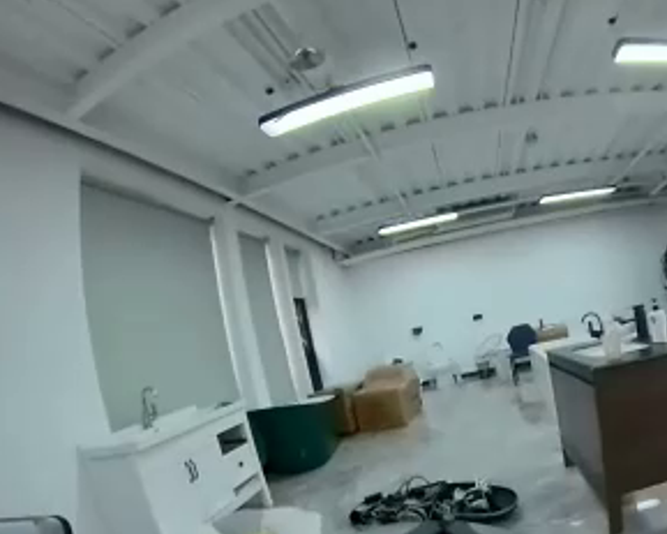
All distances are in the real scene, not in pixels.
point-to-point distance the spot at [370, 421]–the spot at [386, 116]: 10.3 ft
camera-nearest of the spot at [386, 116] and the spot at [370, 421]: The spot at [386, 116]
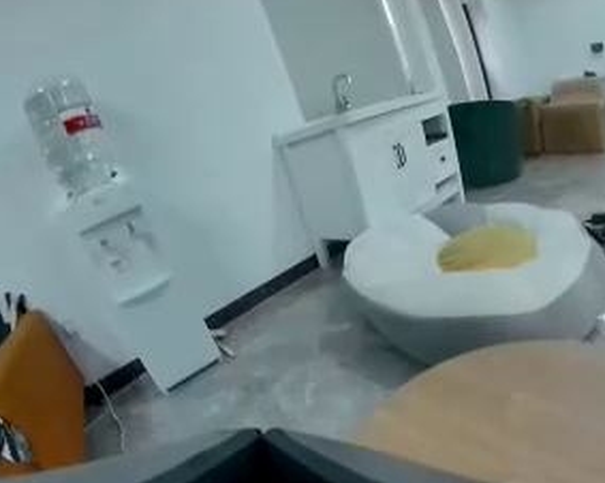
point-to-point distance the spot at [289, 310]–the spot at [178, 169]: 2.8 ft
camera-nearest of the spot at [69, 112] and the spot at [422, 458]: The spot at [422, 458]
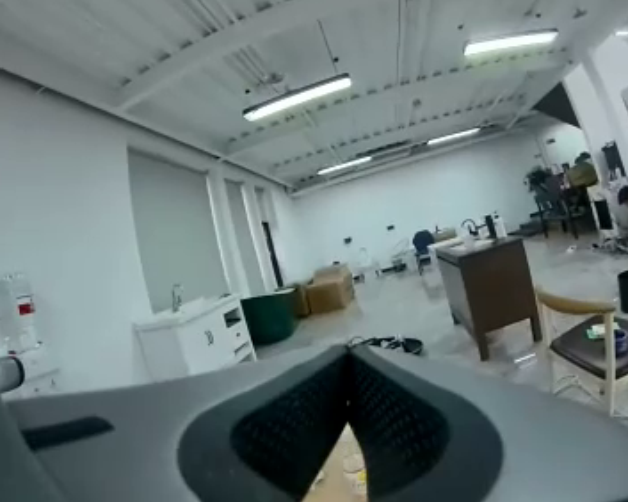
point-to-point distance the spot at [536, 200]–the spot at [564, 139]: 4.8 ft
camera-nearest of the spot at [536, 200] and the spot at [335, 82]: The spot at [335, 82]
